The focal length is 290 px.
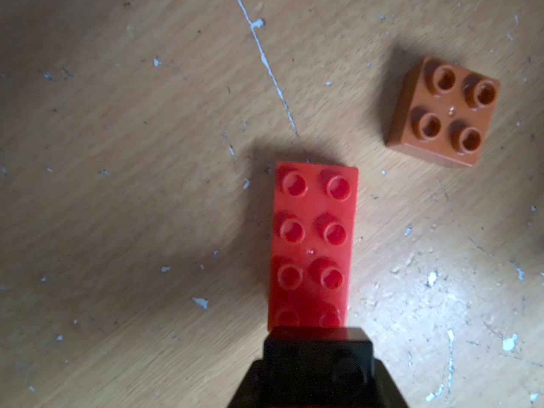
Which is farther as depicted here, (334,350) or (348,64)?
(348,64)

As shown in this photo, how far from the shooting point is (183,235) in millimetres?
133

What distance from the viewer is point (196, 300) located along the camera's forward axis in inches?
5.37

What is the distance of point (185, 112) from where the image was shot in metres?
0.128

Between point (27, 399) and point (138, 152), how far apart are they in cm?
11.7

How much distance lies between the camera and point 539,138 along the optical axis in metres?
0.120

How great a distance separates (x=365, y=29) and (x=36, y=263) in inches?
6.64

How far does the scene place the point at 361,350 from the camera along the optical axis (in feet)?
0.254

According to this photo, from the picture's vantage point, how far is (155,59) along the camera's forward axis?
4.97 inches

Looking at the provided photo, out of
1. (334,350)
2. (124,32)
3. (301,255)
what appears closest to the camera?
(334,350)

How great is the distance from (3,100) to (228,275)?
110mm

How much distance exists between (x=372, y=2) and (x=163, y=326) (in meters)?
0.161

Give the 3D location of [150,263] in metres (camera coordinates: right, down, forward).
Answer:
(-0.052, 0.025, 0.136)

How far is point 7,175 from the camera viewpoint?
0.135 metres

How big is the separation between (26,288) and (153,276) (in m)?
0.053

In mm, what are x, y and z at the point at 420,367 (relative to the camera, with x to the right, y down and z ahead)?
(74, 76, 135)

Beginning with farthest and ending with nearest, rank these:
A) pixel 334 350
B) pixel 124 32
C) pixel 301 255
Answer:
pixel 124 32 → pixel 301 255 → pixel 334 350

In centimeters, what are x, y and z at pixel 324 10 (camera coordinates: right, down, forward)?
(2.3, -7.5, 12.0)

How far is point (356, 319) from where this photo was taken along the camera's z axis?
0.438 ft

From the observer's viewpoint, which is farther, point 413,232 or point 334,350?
point 413,232

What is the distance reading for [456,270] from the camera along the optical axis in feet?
0.421

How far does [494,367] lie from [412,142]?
0.393 feet
